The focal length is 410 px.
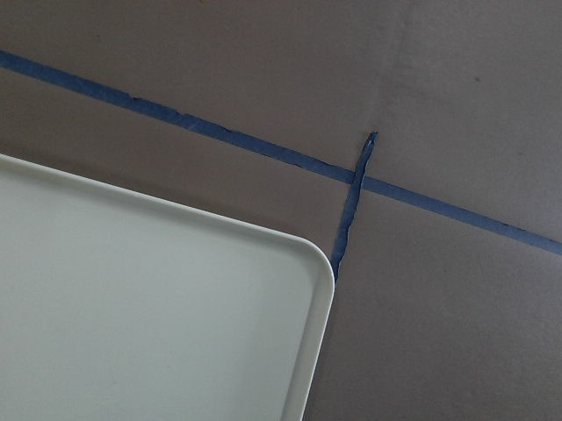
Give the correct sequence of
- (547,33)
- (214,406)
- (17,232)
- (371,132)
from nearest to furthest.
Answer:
1. (17,232)
2. (214,406)
3. (371,132)
4. (547,33)

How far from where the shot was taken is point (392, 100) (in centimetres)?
31.4

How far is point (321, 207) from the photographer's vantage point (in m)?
0.298

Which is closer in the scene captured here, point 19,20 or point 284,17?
point 19,20

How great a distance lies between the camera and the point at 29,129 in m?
0.251

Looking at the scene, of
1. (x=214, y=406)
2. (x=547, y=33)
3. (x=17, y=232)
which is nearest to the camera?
(x=17, y=232)

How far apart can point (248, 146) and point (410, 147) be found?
5.01 inches

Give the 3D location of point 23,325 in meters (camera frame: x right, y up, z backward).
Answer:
(-0.157, -0.069, -0.247)

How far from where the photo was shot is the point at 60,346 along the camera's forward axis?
25.2cm

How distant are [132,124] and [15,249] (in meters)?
0.104

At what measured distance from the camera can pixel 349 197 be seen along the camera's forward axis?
30.4cm

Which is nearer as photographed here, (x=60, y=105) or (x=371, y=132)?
(x=60, y=105)

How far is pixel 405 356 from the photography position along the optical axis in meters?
0.315

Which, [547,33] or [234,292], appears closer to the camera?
[234,292]

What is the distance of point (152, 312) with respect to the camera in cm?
26.6

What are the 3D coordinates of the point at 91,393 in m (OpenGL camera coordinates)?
(-0.119, -0.114, -0.256)

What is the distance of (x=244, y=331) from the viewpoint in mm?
280

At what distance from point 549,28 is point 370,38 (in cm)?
17.4

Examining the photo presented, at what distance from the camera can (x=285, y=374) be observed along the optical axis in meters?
0.286

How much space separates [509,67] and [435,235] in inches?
6.21

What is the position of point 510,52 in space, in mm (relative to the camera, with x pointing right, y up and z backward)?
(193, 136, -342)

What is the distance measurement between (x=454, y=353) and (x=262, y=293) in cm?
16.7

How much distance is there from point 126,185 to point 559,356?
38.2 centimetres
